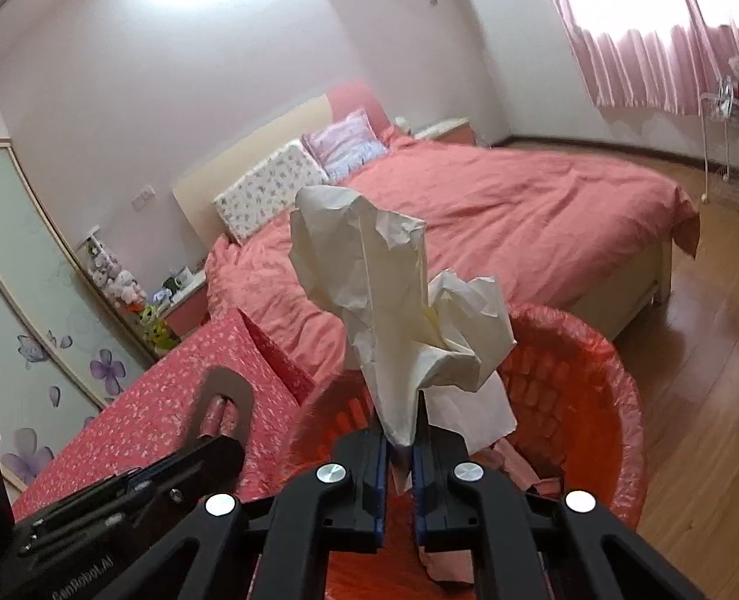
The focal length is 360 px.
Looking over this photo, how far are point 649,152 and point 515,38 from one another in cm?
128.0

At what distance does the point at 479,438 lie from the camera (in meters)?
0.13

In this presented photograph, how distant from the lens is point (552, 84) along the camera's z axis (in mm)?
2000

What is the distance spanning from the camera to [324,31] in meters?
1.96

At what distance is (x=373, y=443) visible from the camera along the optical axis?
0.296 ft

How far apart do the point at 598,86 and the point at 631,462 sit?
2.46 meters

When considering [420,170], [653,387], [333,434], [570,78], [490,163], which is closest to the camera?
[333,434]

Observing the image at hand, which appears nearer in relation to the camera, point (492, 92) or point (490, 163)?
point (490, 163)

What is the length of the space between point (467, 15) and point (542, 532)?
10.697 feet

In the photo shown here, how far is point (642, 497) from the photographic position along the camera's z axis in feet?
0.40

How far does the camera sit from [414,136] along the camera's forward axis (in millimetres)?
2376

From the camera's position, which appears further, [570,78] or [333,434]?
[570,78]

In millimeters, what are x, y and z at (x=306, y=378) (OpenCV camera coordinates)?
(-105, 129, 580)

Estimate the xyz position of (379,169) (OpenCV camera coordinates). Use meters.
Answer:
(0.043, -0.706, 1.866)

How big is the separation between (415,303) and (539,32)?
273.6cm

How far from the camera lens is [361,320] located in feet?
0.37

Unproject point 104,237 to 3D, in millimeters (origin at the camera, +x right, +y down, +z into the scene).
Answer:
(-1787, -429, 1909)

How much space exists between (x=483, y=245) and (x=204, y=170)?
1.89m

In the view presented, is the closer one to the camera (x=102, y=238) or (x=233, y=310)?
(x=233, y=310)

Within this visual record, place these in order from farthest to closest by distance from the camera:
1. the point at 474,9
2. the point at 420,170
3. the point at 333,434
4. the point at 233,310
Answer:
the point at 474,9 > the point at 420,170 > the point at 233,310 > the point at 333,434

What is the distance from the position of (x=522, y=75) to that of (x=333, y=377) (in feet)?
9.35

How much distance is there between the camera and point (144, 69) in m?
1.63

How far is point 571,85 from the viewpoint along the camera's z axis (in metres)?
1.86
